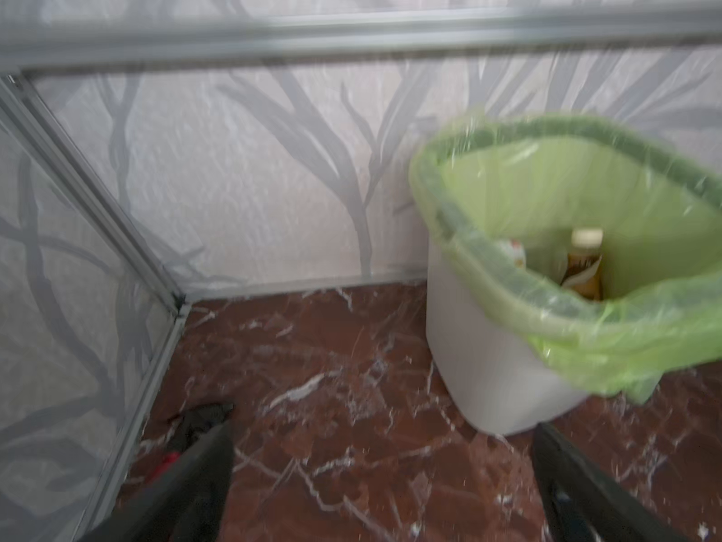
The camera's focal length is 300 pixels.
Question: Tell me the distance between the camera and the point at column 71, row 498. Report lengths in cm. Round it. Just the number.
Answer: 43

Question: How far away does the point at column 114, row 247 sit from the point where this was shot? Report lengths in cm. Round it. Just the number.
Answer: 52

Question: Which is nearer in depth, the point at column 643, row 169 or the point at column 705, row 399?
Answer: point at column 643, row 169

